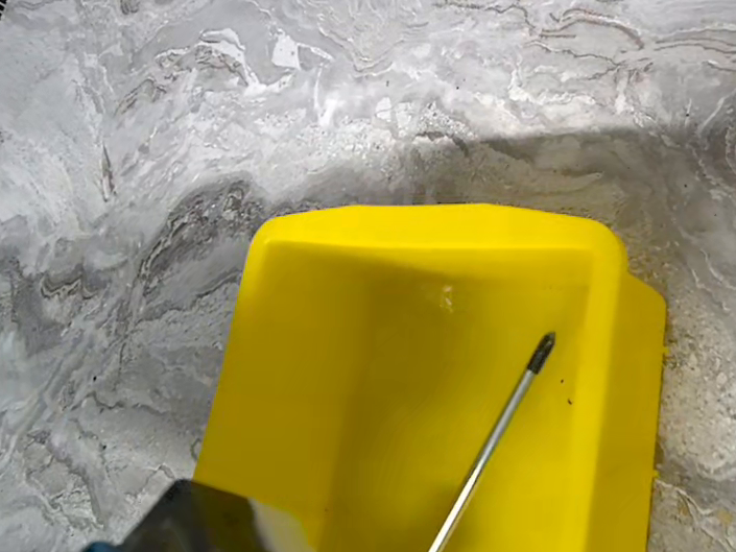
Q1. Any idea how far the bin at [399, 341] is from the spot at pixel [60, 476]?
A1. Approx. 0.276 m

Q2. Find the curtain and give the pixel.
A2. No curtain in this image

